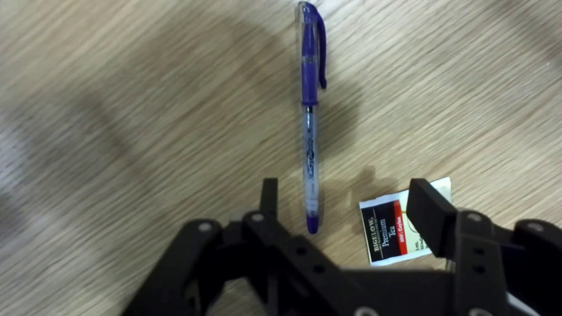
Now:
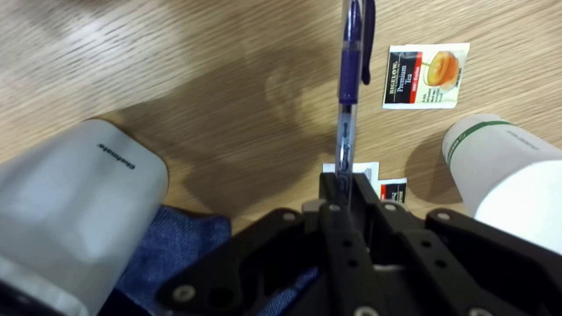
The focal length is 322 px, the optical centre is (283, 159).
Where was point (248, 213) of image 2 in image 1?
out of view
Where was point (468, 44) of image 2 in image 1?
[448, 179]
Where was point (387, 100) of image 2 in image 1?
[374, 258]
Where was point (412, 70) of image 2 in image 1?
[393, 221]
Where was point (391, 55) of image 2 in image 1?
[364, 211]
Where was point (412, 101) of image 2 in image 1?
[404, 252]
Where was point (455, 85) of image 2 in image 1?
hidden
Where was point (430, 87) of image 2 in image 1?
hidden
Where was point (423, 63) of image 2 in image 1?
[403, 212]
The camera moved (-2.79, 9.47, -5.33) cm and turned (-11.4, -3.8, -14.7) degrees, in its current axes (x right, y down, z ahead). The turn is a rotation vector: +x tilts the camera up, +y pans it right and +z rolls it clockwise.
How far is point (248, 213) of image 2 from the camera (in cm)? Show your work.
Same point in image 1: out of view, so can't triangulate
Estimated depth ≈ 37.9 cm
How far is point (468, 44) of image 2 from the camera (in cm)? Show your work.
Same point in image 1: (448, 179)
Lens distortion: small
Corrected for the turn = (448, 179) rotated by (11.4, 3.8, 14.7) degrees = (472, 160)
Disparity in y = 160 - 44 = 116 px
Pixels from centre = 160 - 159 = 1 px
Depth = (focal length * move down - pixels from centre * move ahead) / disparity = (322 * 9.47 - 1 * (-5.33)) / 116 = (3049.34 - (-5.33)) / 116 = 3054.67 / 116 = 26.3 cm
